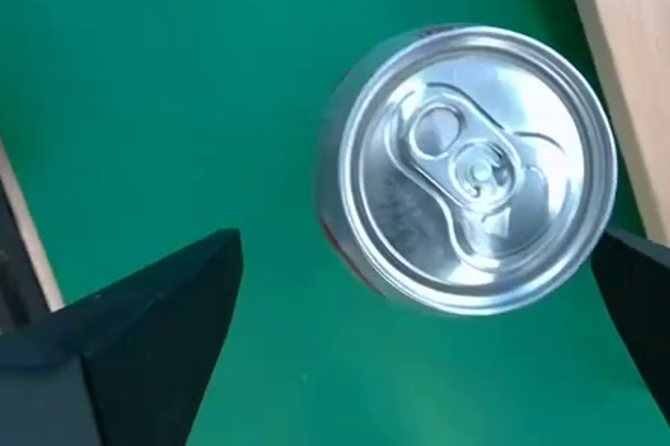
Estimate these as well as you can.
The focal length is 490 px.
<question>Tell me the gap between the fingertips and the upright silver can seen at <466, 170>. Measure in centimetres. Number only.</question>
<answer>2.3</answer>
